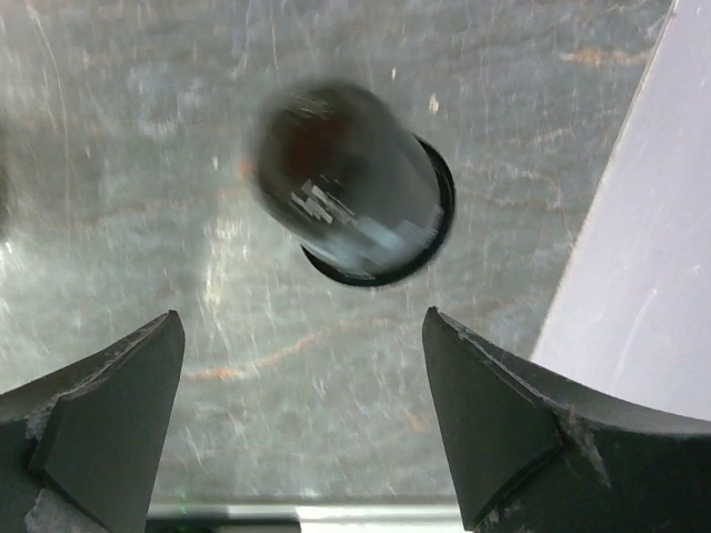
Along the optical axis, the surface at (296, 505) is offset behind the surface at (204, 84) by 5.2 inches.
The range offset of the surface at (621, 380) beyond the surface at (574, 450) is 12.8 inches.
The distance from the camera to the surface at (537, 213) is 14.6 inches.
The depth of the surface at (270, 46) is 10.8 inches.
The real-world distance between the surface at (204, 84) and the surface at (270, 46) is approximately 1.7 inches.
